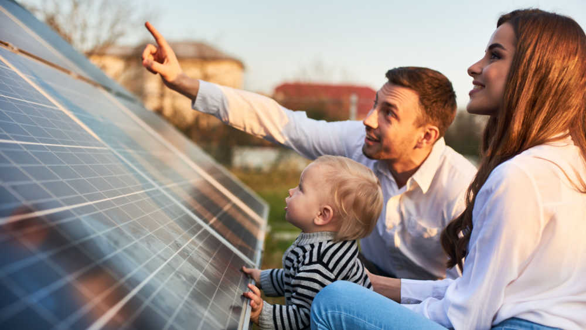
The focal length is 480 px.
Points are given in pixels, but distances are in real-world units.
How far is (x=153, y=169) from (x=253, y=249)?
0.73 metres

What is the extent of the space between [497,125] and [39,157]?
182 cm

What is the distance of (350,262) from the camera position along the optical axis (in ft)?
7.18

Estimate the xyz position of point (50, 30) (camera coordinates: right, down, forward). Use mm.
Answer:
(-1960, -1090, 3854)

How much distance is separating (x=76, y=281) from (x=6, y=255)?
0.50ft

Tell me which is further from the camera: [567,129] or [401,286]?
[401,286]

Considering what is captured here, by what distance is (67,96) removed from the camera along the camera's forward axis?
2529 millimetres

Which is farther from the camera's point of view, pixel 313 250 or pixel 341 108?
pixel 341 108

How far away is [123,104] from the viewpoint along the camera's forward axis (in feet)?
12.7

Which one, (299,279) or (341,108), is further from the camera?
(341,108)

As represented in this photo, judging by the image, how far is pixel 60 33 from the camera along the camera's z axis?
30.2 ft

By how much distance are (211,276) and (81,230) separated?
0.60 m

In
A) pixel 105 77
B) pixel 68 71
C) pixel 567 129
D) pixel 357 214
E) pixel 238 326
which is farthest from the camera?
pixel 105 77

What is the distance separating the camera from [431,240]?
320cm

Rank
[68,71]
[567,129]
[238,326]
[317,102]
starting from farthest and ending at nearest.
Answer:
[317,102] → [68,71] → [567,129] → [238,326]

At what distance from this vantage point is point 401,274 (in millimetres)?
3426

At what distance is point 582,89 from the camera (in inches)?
76.1

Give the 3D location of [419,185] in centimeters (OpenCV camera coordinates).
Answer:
(85, 14, 321)

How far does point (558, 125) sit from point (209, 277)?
4.88ft

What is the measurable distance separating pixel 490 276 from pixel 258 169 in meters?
12.1

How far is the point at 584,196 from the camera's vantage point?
1726 millimetres

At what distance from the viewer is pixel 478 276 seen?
1682 millimetres

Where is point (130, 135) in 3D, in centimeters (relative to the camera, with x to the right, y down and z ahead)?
(-102, -19, 299)
